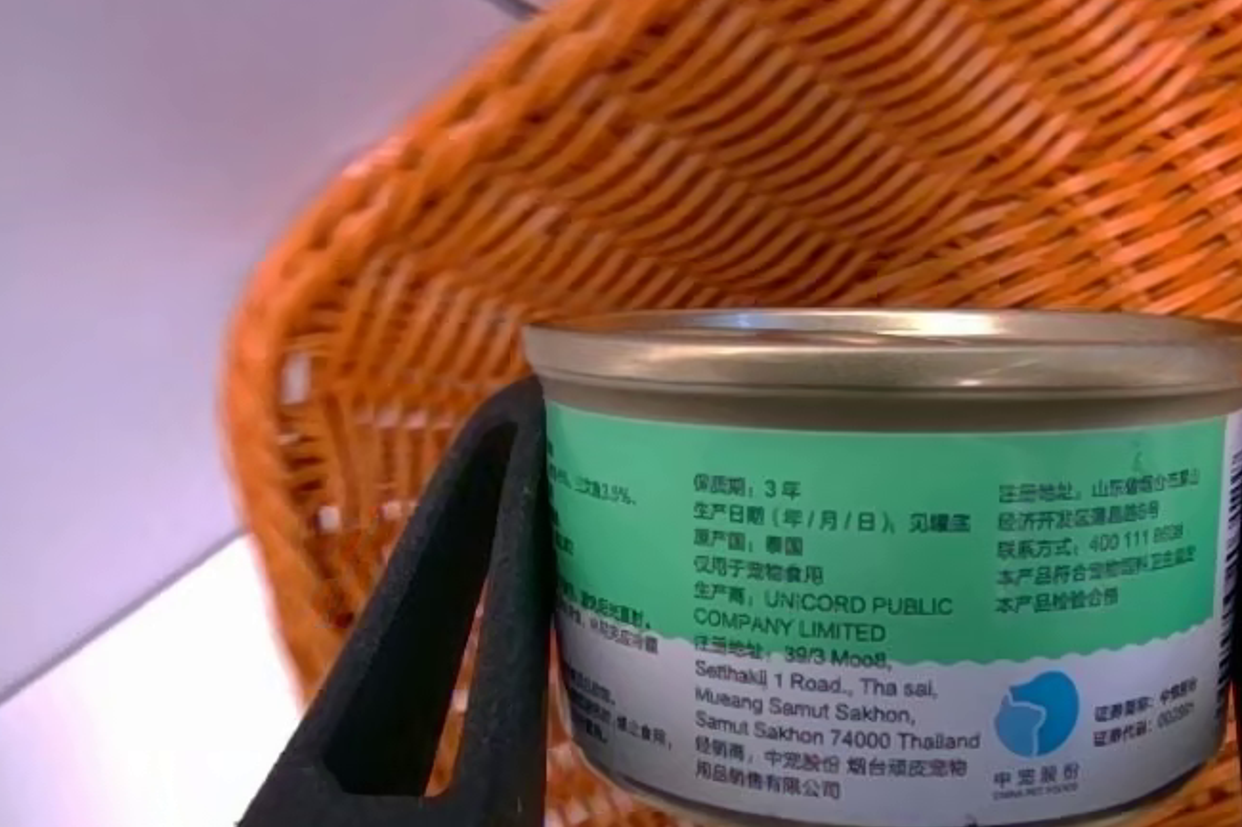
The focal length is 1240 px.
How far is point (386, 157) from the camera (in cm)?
20.2
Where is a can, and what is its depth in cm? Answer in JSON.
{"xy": [889, 575], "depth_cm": 9.2}
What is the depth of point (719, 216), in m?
0.225
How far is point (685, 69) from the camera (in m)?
0.193
